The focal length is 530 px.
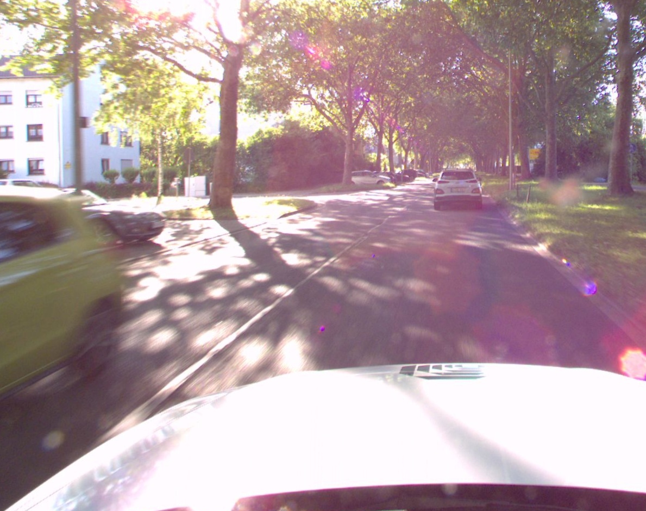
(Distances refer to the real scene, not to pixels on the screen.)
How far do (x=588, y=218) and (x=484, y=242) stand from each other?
10.5 ft

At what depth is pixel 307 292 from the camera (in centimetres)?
688

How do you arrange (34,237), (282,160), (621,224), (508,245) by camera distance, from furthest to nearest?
(282,160) > (621,224) > (508,245) > (34,237)

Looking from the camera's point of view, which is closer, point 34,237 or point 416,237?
point 34,237

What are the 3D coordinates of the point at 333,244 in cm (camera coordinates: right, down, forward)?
(30, -23, 1108)

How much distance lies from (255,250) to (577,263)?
6.03 m

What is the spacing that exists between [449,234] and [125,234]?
8127 mm

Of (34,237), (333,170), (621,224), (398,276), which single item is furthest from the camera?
(333,170)

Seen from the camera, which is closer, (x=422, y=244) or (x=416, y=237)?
(x=422, y=244)

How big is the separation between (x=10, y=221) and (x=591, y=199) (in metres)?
17.4

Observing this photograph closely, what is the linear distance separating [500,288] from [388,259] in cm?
277

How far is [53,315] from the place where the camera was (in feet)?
13.4

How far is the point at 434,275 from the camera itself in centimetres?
738

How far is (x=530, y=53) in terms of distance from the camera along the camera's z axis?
30181 mm

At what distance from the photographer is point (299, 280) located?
7.68 meters

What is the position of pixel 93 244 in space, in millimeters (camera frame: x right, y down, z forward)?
(-1672, -117, 4522)

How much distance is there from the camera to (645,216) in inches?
443

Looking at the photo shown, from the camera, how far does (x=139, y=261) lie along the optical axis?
5.09 m

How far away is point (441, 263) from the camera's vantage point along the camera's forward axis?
26.9ft

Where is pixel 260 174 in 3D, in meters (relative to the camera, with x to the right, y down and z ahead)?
(-4.62, -6.49, 43.74)

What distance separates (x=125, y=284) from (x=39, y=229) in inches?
34.2

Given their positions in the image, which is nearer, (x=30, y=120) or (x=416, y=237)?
(x=416, y=237)

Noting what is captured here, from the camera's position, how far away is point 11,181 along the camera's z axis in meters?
4.42
